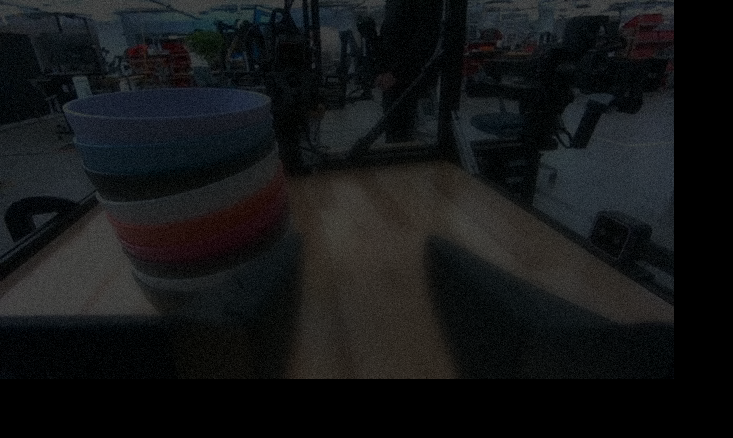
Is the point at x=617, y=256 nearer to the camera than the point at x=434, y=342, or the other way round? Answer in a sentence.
Comparing how far the point at x=434, y=342 and the point at x=617, y=256 are from the camera, the nearer is the point at x=434, y=342.
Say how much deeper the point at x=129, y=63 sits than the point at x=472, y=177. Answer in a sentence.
Seen from the camera, the point at x=129, y=63 lies further off than the point at x=472, y=177 by about 379.5 cm.
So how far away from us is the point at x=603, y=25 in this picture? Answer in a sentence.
Relative to the camera, the point at x=603, y=25 sits at a depth of 69.4 cm.
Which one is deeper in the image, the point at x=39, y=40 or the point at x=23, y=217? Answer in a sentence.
Of the point at x=23, y=217 and the point at x=39, y=40, the one sitting further away is the point at x=39, y=40.
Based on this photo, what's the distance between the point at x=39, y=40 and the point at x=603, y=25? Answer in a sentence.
Between the point at x=39, y=40 and the point at x=603, y=25, the distance is 617.9 cm.
